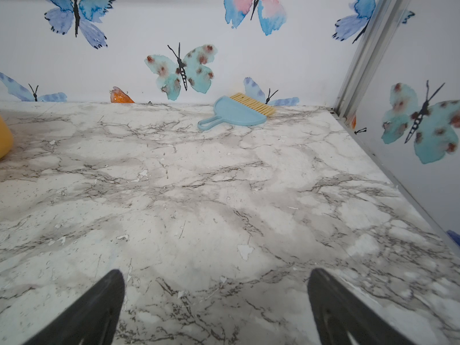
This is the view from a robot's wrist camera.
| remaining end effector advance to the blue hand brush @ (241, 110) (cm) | 34 |
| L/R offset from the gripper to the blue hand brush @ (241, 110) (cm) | right 6 |
